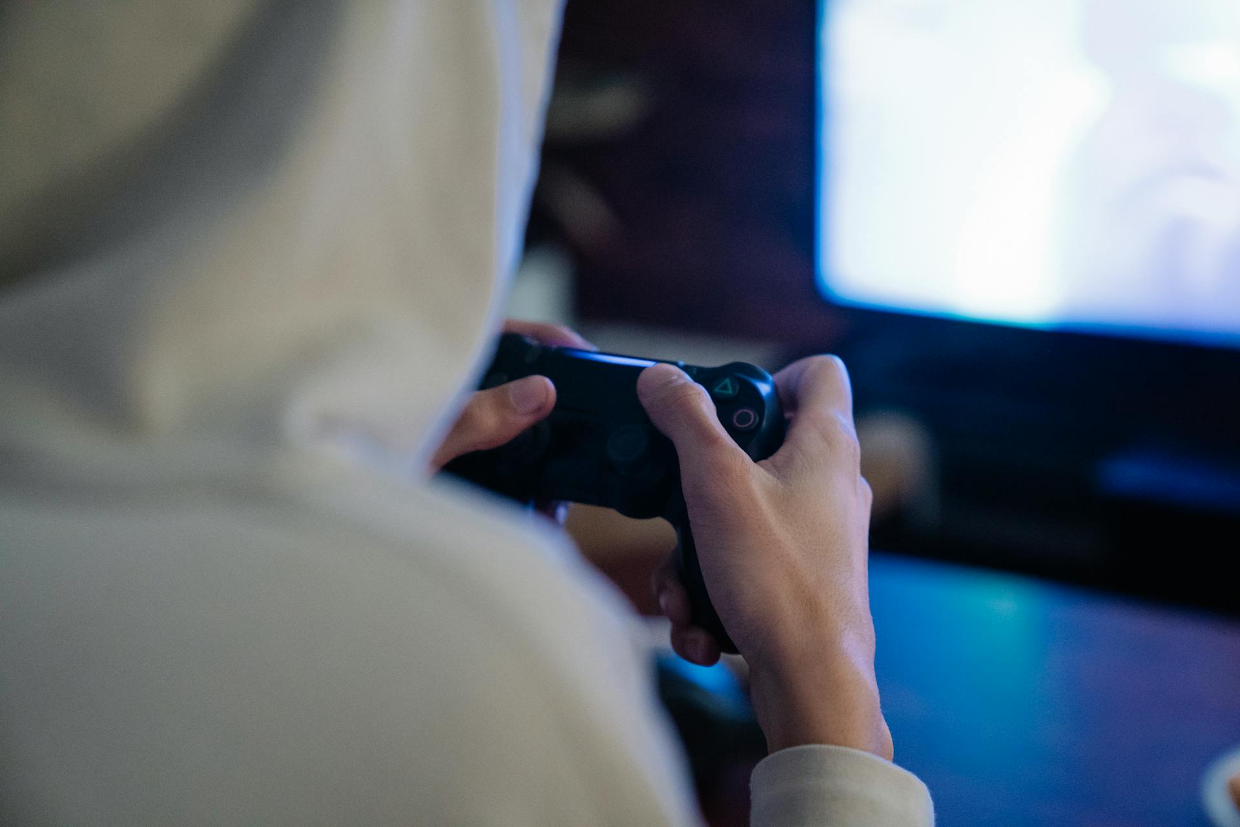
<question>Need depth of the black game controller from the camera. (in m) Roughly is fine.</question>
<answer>0.60</answer>
